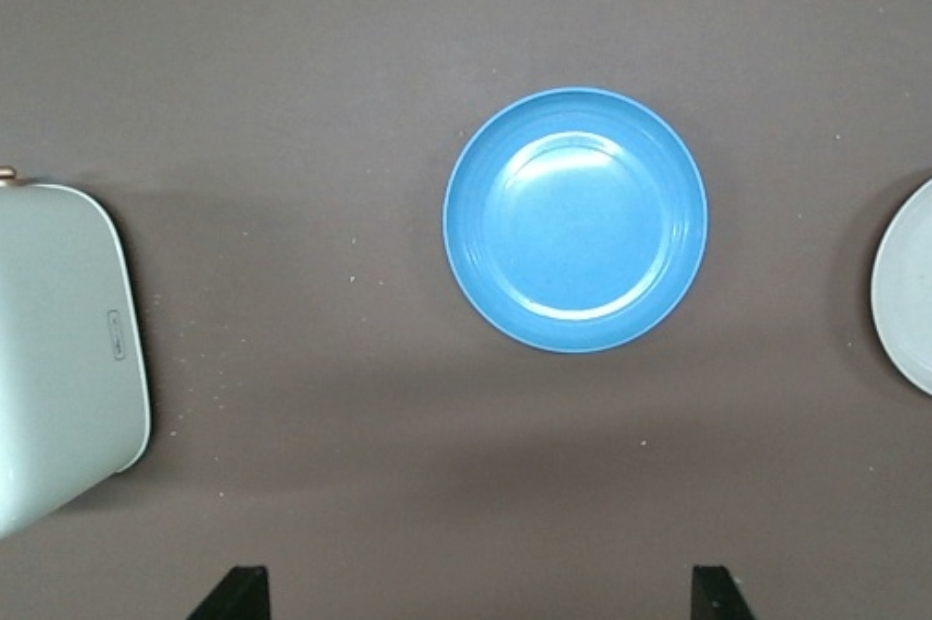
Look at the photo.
> After a vertical flip (top swapped with bottom), which half of the image would the white toaster be in, right or left?
left
> Reading the camera's view from left to right, is the gripper reached after the white toaster?
yes
